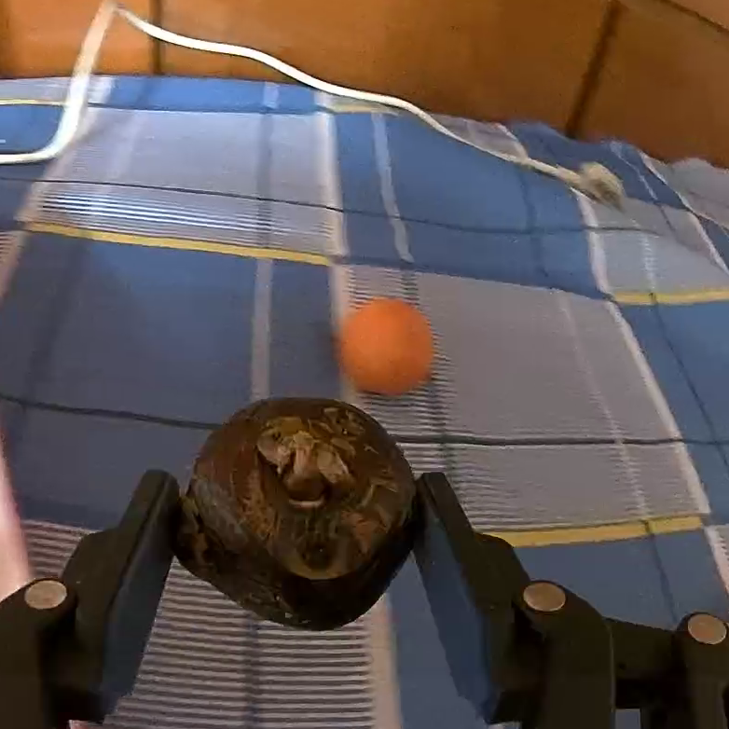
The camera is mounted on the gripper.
what is distance of the dark brown wrinkled fruit @ (x=298, y=497) to the camera
Answer:
Looks like 9.9 cm.
the dark brown wrinkled fruit @ (x=298, y=497), width
Answer:
That'd be about 4.3 cm.
